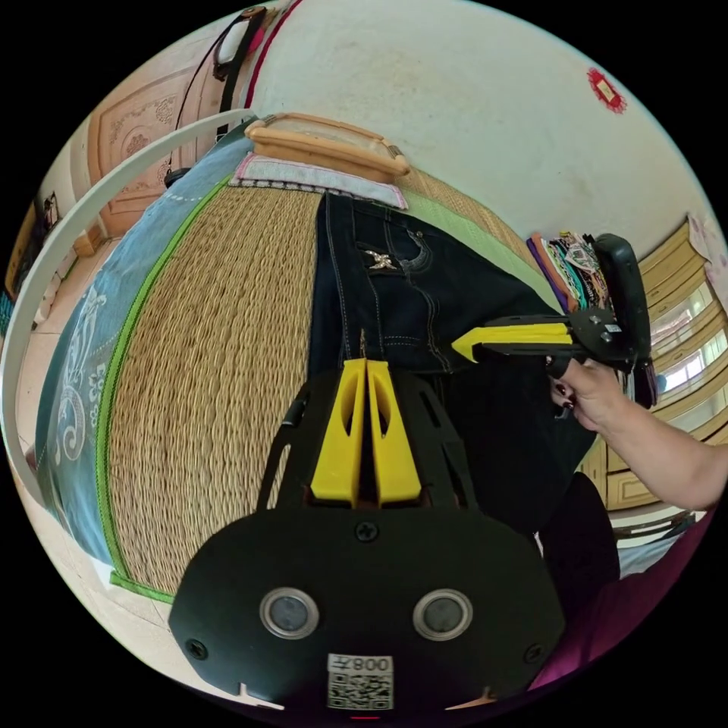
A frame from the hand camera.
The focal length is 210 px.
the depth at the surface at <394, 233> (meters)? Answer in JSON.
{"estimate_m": 0.340}
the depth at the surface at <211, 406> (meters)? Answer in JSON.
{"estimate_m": 0.168}
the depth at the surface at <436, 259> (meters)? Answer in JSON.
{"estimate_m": 0.362}
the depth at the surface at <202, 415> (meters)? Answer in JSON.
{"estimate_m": 0.162}
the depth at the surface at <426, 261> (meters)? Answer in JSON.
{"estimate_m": 0.347}
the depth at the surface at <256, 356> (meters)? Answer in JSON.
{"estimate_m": 0.203}
